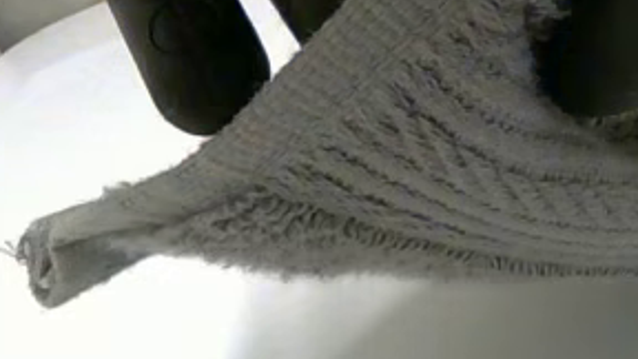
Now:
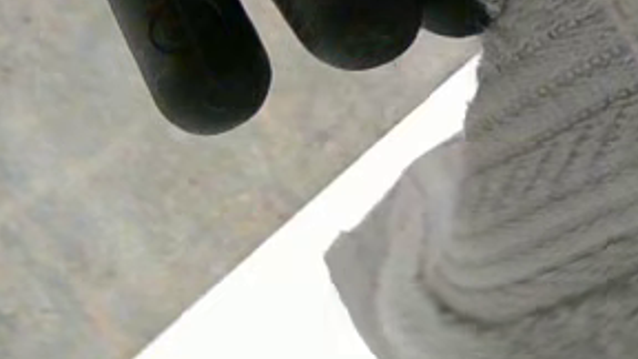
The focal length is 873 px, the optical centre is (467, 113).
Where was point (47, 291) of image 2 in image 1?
out of view
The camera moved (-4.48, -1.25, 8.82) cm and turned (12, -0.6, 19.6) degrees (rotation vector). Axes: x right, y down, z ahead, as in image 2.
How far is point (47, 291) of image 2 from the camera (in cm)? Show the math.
In image 1: out of view, so can't triangulate
Depth by eye ~ 59.6 cm
